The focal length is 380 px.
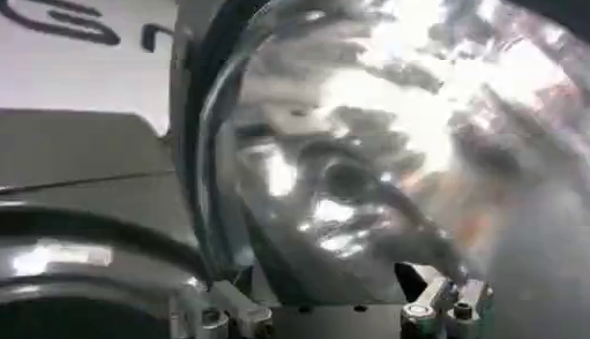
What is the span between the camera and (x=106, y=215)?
0.474 metres

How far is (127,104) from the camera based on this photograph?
2.047m

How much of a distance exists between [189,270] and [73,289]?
0.430 feet

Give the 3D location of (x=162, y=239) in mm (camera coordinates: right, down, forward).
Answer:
(-173, 91, 501)

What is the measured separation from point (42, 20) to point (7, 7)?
14.2cm

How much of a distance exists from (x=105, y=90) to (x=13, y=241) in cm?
180.2

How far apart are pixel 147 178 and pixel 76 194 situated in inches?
4.16

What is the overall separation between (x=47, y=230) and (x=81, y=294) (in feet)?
0.267

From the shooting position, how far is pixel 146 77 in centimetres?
230.5

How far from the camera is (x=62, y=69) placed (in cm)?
192.2

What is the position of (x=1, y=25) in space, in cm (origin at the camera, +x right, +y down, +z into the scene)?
(-136.8, -67.0, 185.6)

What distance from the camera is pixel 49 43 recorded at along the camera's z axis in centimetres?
198.0

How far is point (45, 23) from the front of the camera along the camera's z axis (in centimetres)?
205.8

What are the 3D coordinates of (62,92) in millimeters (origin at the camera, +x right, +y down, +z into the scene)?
(-1076, -355, 1820)

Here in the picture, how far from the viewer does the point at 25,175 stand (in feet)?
1.467

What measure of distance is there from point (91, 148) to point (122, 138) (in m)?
0.057

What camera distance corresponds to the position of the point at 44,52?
1.915 m

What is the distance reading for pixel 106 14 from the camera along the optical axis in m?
2.481
